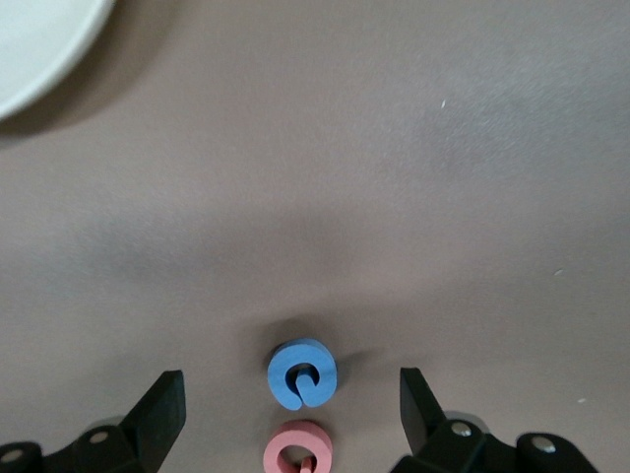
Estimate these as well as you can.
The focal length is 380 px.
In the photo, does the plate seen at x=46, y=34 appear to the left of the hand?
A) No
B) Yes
B)
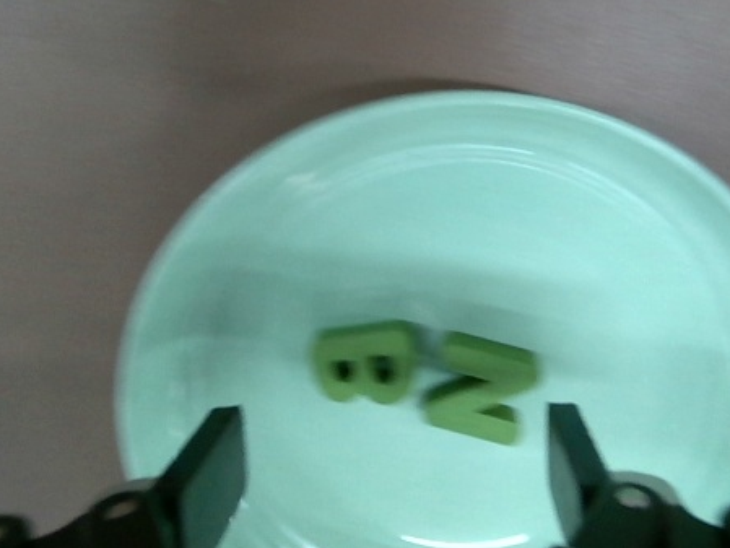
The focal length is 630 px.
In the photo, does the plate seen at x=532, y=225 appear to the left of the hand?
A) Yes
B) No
B)
